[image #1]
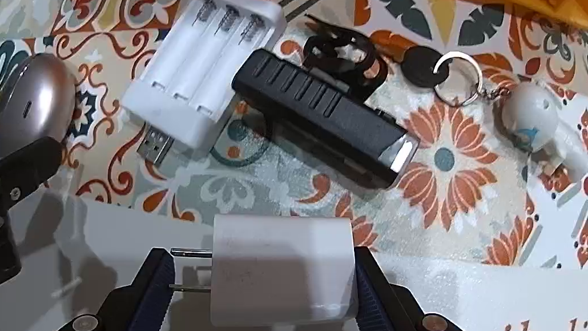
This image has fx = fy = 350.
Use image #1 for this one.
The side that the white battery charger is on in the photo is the left.
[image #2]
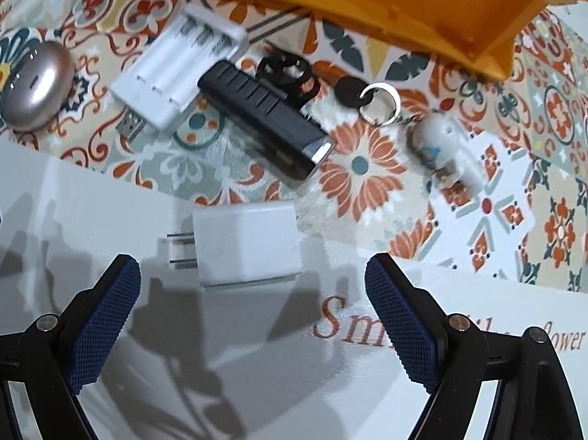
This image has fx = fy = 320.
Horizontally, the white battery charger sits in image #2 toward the left.
